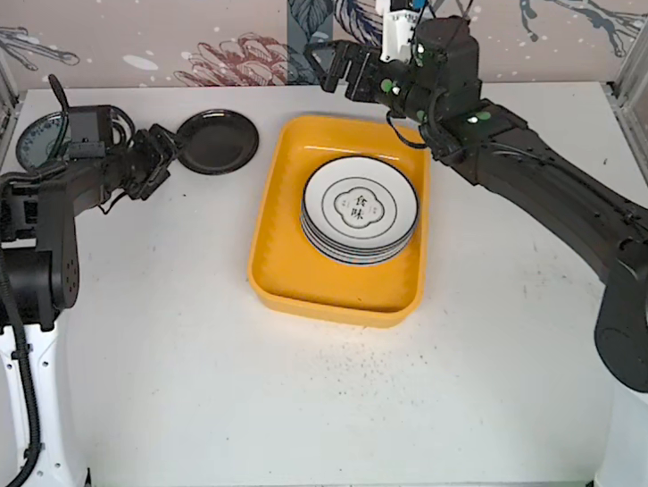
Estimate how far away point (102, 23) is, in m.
1.15
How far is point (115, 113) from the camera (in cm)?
93.9
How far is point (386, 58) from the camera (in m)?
0.78
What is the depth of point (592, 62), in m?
1.21
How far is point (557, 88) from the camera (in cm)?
122.6
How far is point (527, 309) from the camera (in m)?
0.96
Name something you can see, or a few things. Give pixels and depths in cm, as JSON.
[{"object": "small black plate", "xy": [213, 141], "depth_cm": 113.4}]
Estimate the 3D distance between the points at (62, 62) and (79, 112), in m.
0.37
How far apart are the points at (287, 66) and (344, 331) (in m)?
0.52
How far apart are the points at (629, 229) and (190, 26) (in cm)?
83.2
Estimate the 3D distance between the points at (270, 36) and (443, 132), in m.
0.57
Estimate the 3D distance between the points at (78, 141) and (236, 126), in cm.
33.4
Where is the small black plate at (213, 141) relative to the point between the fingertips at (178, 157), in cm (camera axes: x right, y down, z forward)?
5.4, -2.7, 4.0
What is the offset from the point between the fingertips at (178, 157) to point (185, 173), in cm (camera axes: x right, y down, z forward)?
1.0, 2.7, 0.3
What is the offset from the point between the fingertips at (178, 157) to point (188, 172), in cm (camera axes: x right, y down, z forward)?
1.6, 2.6, 0.3
